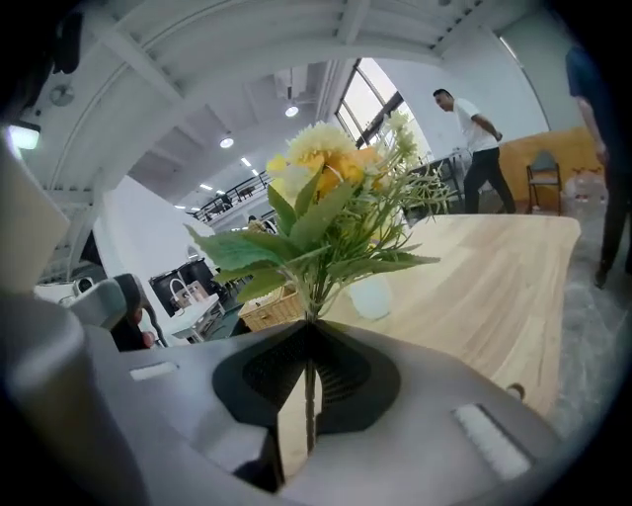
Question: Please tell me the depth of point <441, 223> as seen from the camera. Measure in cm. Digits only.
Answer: 63.2

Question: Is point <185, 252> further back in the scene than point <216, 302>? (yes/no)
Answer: Yes.

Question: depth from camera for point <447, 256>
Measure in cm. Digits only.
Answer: 40.8

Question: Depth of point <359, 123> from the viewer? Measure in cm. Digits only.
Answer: 420.5

